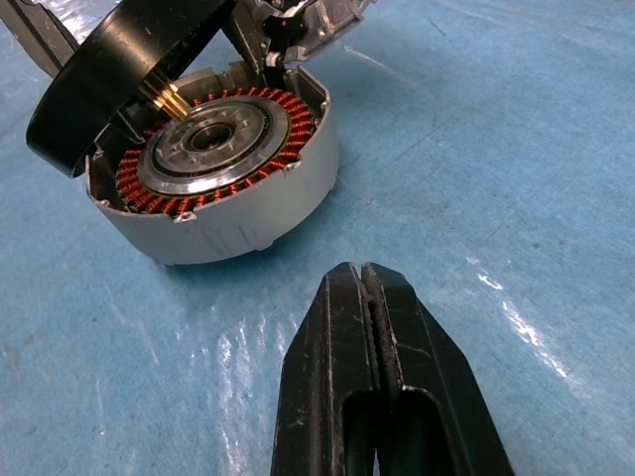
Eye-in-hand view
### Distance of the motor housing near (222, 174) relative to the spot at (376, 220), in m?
Looks like 0.056 meters.

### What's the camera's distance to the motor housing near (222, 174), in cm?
12.5 centimeters.

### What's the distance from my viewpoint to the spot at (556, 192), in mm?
Roughly 129 millimeters.

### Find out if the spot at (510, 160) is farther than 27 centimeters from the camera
No

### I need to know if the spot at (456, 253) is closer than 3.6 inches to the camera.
No

